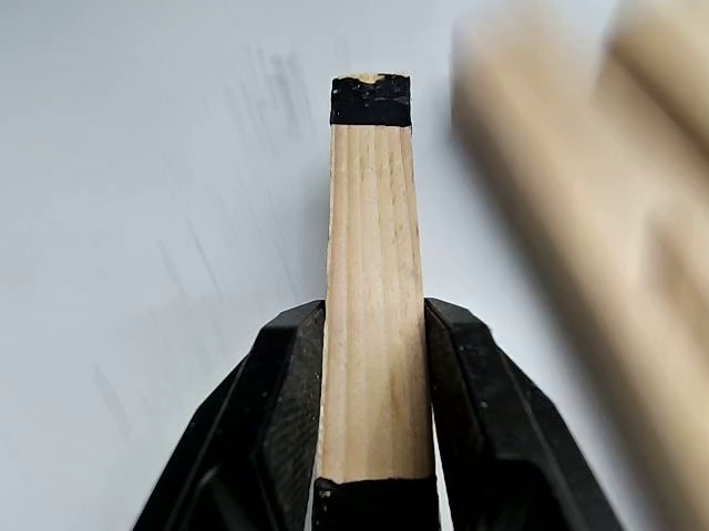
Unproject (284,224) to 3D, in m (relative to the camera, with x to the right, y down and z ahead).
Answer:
(-0.037, -0.030, 0.159)

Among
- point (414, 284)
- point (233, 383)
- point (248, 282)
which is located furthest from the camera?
point (248, 282)

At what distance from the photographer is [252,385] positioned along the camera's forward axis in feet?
0.204

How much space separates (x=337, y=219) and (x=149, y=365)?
0.096 metres

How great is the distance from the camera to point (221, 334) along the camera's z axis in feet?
0.441

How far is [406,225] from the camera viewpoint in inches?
4.04

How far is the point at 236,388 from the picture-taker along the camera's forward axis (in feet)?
0.205

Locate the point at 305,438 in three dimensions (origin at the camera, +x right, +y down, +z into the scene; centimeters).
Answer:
(-1.2, 3.2, 7.0)

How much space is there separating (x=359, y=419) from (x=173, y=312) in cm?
10.3

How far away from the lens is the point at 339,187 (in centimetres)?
10.8

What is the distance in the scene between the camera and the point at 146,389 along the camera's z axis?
12.7 centimetres

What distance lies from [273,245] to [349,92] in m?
0.070

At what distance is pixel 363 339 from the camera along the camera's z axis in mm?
88

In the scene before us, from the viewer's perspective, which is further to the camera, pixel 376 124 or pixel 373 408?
pixel 376 124

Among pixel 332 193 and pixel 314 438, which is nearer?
pixel 314 438

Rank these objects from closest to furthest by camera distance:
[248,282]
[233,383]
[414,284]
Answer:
[233,383]
[414,284]
[248,282]

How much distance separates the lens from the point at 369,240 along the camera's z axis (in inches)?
3.96

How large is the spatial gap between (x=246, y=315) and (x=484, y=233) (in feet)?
0.353

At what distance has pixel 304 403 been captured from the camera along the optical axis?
0.071 metres

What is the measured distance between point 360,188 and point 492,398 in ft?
0.244

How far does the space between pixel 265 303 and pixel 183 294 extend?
3.8 centimetres

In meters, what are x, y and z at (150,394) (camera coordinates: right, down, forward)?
(-0.080, 0.041, 0.126)

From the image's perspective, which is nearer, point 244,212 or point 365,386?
point 365,386
